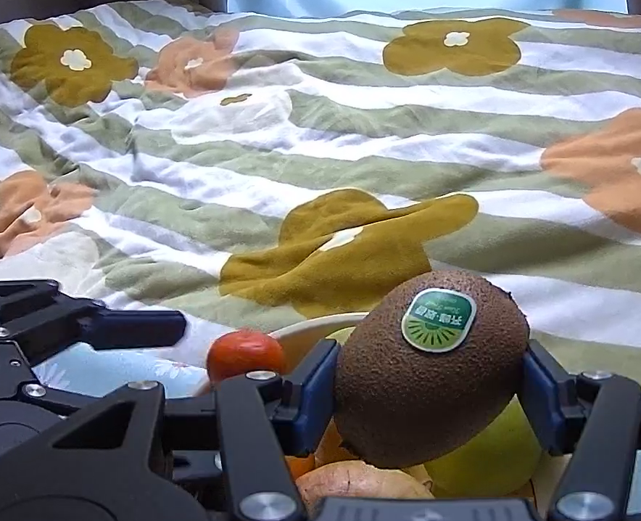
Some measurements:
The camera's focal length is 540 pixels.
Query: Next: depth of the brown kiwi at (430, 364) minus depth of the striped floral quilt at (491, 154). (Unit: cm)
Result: -57.5
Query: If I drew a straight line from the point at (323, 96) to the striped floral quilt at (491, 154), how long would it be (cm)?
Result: 32.8
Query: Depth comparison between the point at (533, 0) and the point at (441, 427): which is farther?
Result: point at (533, 0)
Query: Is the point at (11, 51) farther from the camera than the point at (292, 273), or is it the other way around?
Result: point at (11, 51)
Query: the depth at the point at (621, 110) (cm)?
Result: 68.6
